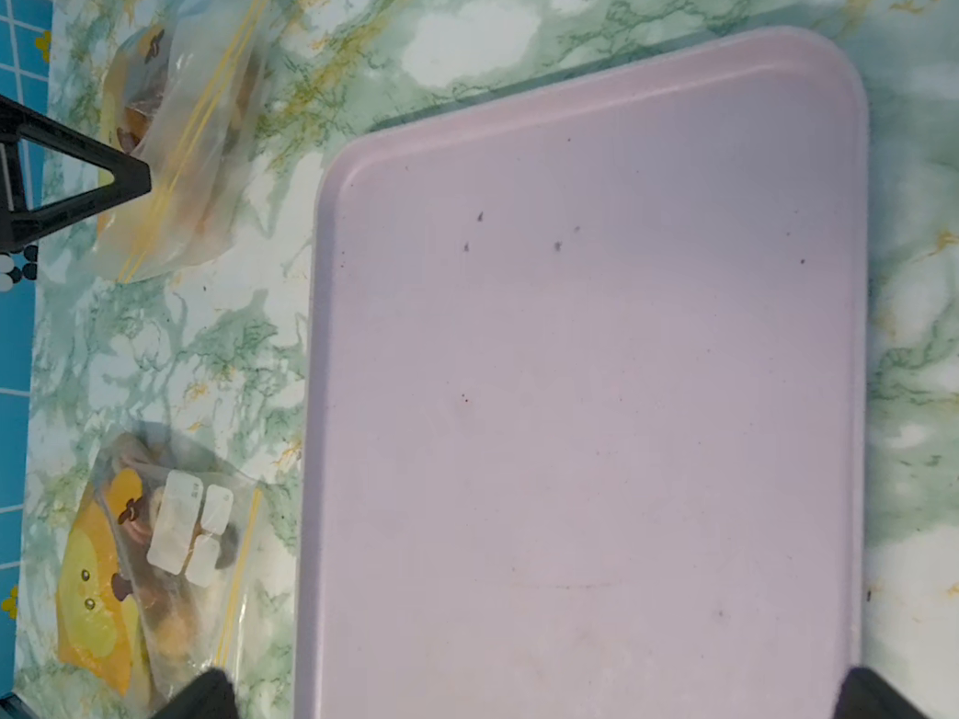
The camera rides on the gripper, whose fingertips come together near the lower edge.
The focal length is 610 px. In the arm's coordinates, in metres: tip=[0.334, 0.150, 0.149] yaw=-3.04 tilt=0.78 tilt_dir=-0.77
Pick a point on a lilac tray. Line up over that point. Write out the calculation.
Lilac tray: pixel (586, 539)
Going straight down, the gripper lands at: (740, 552)
Gap right in the picture ≈ -0.059 m
Gap up in the picture ≈ -0.002 m
Picture right, in the arm's axes = (cos(yaw), sin(yaw)) = (cos(-3.04), sin(-3.04)) = (-0.995, -0.101)
Picture up, in the arm's axes = (-sin(yaw), cos(yaw)) = (0.101, -0.995)
Move = gap right × picture right + gap up × picture up = -0.059 × (-0.995, -0.101) + (-0.002) × (0.101, -0.995) = (0.059, 0.008) m
New position = tip + move = (0.334, 0.150) + (0.059, 0.008) = (0.393, 0.158) m
Length of the move = √(0.059² + 0.008²) = 0.060 m
Already lined up (within 0.02 m)? 0.060 ≥ 0.02, so no
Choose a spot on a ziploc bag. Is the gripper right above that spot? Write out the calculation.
Ziploc bag: pixel (150, 588)
Going straight down, the gripper lands at: (740, 552)
Gap right in the picture ≈ -0.357 m
Gap up in the picture ≈ -0.059 m
Picture right, in the arm's axes = (cos(yaw), sin(yaw)) = (cos(-3.04), sin(-3.04)) = (-0.995, -0.101)
Picture up, in the arm's axes = (-sin(yaw), cos(yaw)) = (0.101, -0.995)
Move = gap right × picture right + gap up × picture up = -0.357 × (-0.995, -0.101) + (-0.059) × (0.101, -0.995) = (0.349, 0.095) m
New position = tip + move = (0.334, 0.150) + (0.349, 0.095) = (0.683, 0.245) m
Length of the move = √(0.349² + 0.095²) = 0.362 m
Lined up (within 0.02 m)? 0.362 ≥ 0.02, so no
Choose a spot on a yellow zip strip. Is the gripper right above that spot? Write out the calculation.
Yellow zip strip: pixel (255, 14)
Going straight down, the gripper lands at: (740, 552)
Gap right in the picture ≈ -0.292 m
Gap up in the picture ≈ 0.283 m
Picture right, in the arm's axes = (cos(yaw), sin(yaw)) = (cos(-3.04), sin(-3.04)) = (-0.995, -0.101)
Picture up, in the arm's axes = (-sin(yaw), cos(yaw)) = (0.101, -0.995)
Move = gap right × picture right + gap up × picture up = -0.292 × (-0.995, -0.101) + 0.283 × (0.101, -0.995) = (0.319, -0.252) m
New position = tip + move = (0.334, 0.150) + (0.319, -0.252) = (0.653, -0.102) m
Length of the move = √(0.319² + (-0.252)²) = 0.407 m
Lined up (within 0.02 m)? 0.407 ≥ 0.02, so no
